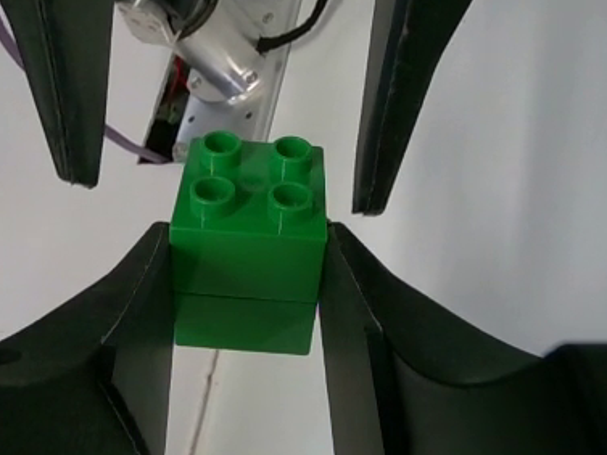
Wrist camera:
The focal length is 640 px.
Measure longest side of the dark green lego near <250, 216>. (Unit: mm) A rough figure will do. Number only. 47
Can I get the width of the dark green lego near <250, 216>, in mm? A rough figure will do. Number only. 31
What distance separates the dark green lego near <250, 216> from the camera, in mm? A rough figure will do. Number only. 130
